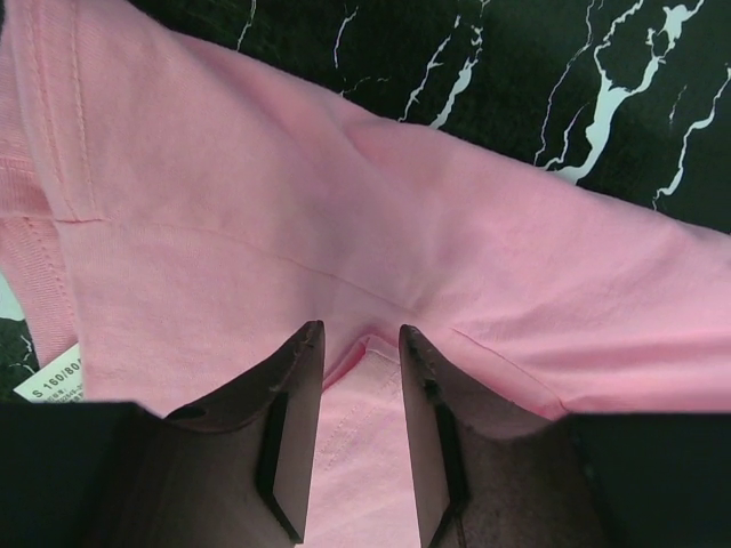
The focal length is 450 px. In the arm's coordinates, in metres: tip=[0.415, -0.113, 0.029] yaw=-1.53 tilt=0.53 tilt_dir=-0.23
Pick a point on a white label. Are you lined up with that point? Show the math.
White label: pixel (57, 383)
Where the gripper would land: (356, 321)
Error right in the picture ≈ -0.107 m
Error up in the picture ≈ -0.022 m
Picture right, in the arm's axes = (cos(yaw), sin(yaw)) = (cos(-1.53), sin(-1.53)) = (0.041, -0.999)
Picture up, in the arm's axes = (-sin(yaw), cos(yaw)) = (0.999, 0.041)
Move = error right · picture right + error up · picture up = -0.107 · (0.041, -0.999) + (-0.022) · (0.999, 0.041) = (-0.026, 0.106) m
New position = tip + move = (0.415, -0.113) + (-0.026, 0.106) = (0.389, -0.007) m
Distance to move = √((-0.026)² + 0.106²) = 0.109 m
Lined up (within 0.02 m)? 0.109 ≥ 0.02, so no
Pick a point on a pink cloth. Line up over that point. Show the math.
Pink cloth: pixel (201, 204)
Where the gripper would land: (356, 321)
Error right in the picture ≈ -0.048 m
Error up in the picture ≈ 0.043 m
Picture right, in the arm's axes = (cos(yaw), sin(yaw)) = (cos(-1.53), sin(-1.53)) = (0.041, -0.999)
Picture up, in the arm's axes = (-sin(yaw), cos(yaw)) = (0.999, 0.041)
Move = error right · picture right + error up · picture up = -0.048 · (0.041, -0.999) + 0.043 · (0.999, 0.041) = (0.041, 0.050) m
New position = tip + move = (0.415, -0.113) + (0.041, 0.050) = (0.456, -0.063) m
Distance to move = √(0.041² + 0.050²) = 0.065 m
Lined up already (within 0.02 m)? 0.065 ≥ 0.02, so no
